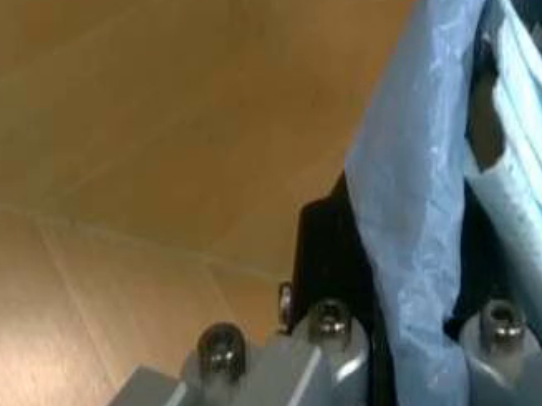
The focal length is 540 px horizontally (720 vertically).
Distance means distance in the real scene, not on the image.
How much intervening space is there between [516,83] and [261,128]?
26.16 inches

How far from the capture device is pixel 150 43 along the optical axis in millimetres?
765

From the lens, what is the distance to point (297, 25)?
806 millimetres

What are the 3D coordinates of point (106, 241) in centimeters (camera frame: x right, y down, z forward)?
(-19.6, 3.4, 68.9)

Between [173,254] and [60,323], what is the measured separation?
138 millimetres

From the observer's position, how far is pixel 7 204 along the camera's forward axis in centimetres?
68.4

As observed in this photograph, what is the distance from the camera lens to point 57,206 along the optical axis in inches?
27.22

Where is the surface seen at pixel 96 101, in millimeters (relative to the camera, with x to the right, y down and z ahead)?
(-222, -99, 732)

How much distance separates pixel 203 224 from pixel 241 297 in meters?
0.086

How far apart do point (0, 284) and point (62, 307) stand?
0.229ft

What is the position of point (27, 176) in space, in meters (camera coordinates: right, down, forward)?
(-0.291, -0.025, 0.696)

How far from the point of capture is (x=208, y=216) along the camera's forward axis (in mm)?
713

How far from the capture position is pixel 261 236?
71.5 cm

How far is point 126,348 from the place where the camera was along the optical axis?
65.8 cm

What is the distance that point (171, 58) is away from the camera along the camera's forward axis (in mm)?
763

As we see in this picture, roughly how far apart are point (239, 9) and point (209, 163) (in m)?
0.190

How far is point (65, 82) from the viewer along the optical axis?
73.4 cm
